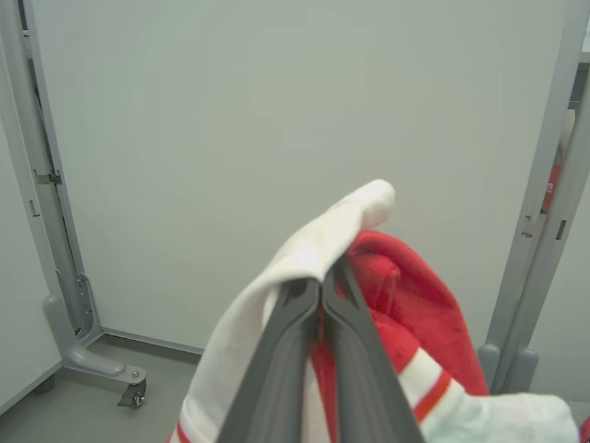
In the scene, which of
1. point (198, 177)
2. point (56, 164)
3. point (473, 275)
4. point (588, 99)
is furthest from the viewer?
point (56, 164)

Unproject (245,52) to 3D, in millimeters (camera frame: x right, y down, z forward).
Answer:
(-85, -295, 617)

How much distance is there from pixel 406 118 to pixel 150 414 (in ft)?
2.846

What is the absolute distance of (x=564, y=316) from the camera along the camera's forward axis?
590mm

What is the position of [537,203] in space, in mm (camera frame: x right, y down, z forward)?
(423, -32, 559)

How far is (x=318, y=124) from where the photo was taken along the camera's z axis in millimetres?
623

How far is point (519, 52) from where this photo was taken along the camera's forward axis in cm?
50.3

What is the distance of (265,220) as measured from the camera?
2.358ft

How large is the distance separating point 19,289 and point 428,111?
2.962ft

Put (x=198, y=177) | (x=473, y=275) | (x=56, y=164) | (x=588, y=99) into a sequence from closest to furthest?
(x=588, y=99) < (x=473, y=275) < (x=198, y=177) < (x=56, y=164)

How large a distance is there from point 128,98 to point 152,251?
346mm

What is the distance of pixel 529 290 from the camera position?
601mm

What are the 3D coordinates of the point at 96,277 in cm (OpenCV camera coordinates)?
(-54.7, 15.5, 92.3)

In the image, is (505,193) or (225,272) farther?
(225,272)

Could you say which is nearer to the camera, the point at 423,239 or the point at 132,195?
the point at 423,239

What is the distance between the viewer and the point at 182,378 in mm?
892

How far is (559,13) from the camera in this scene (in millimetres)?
474

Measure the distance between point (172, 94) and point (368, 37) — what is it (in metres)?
0.381

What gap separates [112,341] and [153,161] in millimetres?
627

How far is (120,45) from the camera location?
2.230 ft

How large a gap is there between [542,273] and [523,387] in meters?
0.256

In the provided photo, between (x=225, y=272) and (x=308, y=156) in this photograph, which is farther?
(x=225, y=272)

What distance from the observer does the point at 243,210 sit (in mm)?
726
